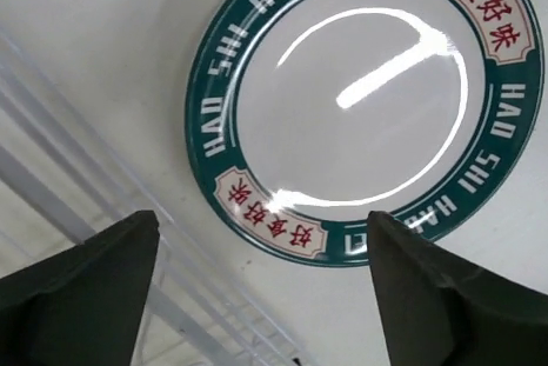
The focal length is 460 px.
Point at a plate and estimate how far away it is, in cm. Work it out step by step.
Pixel: (368, 74)
Edges: (188, 151), (539, 28)
Apparent span = √((539 − 188)² + (151 − 28)²) = 372 px
Real span ≈ 17.6 cm
Distance from the camera = focal length × real span / apparent span = 460 × 17.6 / 372 = 21.8 cm
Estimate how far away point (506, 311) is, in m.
0.068
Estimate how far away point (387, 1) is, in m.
0.210
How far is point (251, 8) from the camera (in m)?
0.195
